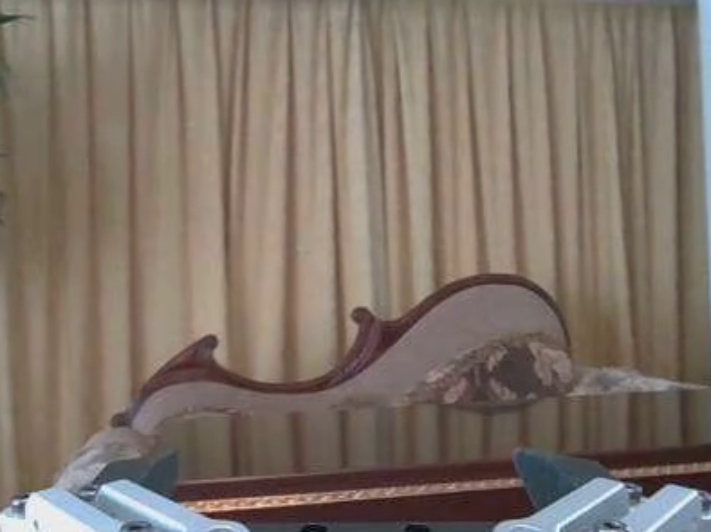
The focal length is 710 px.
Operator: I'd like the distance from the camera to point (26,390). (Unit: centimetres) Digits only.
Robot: 281.7
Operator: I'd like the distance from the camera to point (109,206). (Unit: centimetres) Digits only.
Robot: 292.8
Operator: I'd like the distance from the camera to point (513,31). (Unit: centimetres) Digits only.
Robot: 339.2
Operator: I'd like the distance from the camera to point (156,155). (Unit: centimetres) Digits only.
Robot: 298.5
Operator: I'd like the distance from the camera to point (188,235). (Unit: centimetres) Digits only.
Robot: 299.8
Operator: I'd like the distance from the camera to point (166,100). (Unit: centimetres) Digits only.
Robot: 300.6
